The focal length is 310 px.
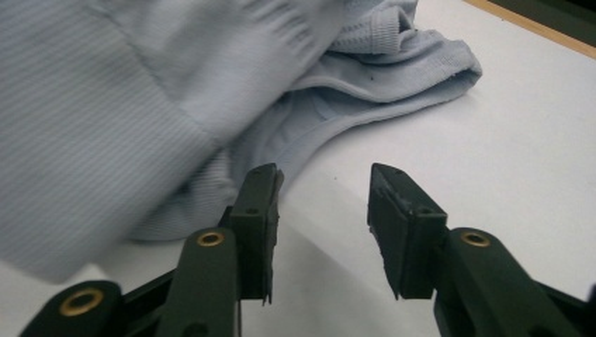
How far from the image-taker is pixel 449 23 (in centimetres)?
27.3

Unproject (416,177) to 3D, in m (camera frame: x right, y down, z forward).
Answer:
(0.061, 0.005, 0.157)

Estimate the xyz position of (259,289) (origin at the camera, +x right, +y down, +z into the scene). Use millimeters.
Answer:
(-9, 30, 75)

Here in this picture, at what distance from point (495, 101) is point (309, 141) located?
14.7 cm

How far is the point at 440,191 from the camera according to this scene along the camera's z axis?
0.154 metres

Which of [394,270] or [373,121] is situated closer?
[394,270]

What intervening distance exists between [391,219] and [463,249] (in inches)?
0.84

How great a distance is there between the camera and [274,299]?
0.111m

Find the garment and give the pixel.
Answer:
[106,127]

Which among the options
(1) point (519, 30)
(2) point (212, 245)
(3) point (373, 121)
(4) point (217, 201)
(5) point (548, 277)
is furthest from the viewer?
(1) point (519, 30)

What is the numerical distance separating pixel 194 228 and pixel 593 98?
30.6 cm

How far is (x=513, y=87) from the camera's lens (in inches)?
8.89

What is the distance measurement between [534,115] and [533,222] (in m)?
0.096

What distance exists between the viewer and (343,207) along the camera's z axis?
5.47 inches

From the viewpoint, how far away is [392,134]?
0.567 feet

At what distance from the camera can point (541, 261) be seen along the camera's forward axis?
0.456 ft

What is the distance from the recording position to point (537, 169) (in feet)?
0.579

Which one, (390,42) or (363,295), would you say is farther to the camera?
(390,42)
